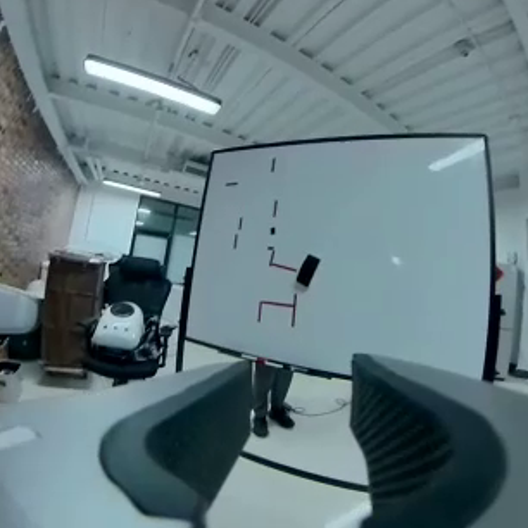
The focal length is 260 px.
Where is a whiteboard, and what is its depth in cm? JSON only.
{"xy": [383, 252], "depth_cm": 86.8}
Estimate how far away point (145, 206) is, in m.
4.113
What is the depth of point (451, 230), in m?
0.807
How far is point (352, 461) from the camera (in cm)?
138.5
